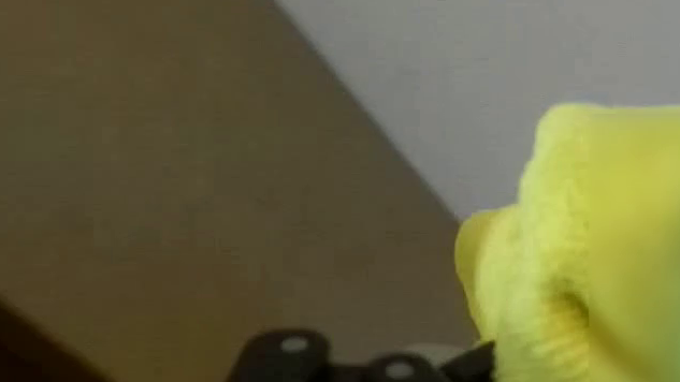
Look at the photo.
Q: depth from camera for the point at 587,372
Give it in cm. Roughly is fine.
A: 11 cm
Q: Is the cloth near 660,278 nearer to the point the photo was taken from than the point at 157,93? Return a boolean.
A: true
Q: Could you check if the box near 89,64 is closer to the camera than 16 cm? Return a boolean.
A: false
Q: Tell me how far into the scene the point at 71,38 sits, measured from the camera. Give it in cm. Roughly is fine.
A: 32 cm
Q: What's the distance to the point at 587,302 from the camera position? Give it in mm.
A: 110 mm
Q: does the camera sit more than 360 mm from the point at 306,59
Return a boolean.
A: true
